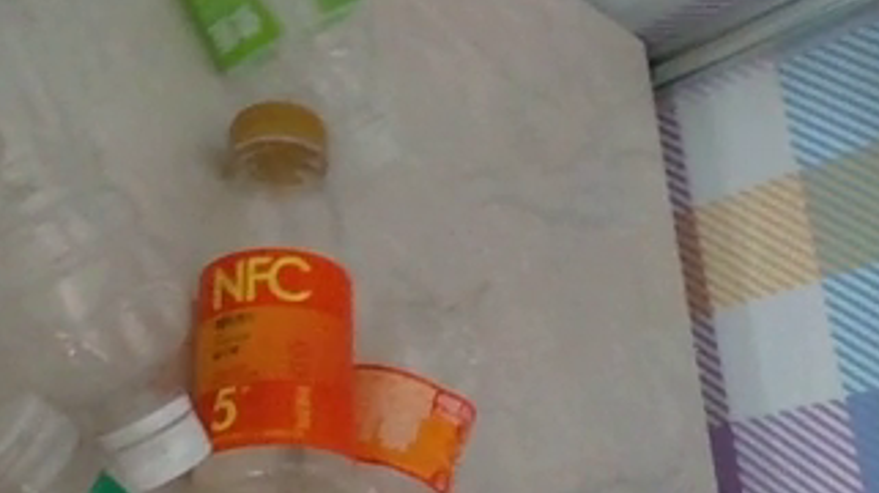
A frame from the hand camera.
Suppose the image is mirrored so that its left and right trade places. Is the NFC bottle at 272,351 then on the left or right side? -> Right
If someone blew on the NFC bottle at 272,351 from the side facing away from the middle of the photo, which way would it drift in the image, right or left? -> Right
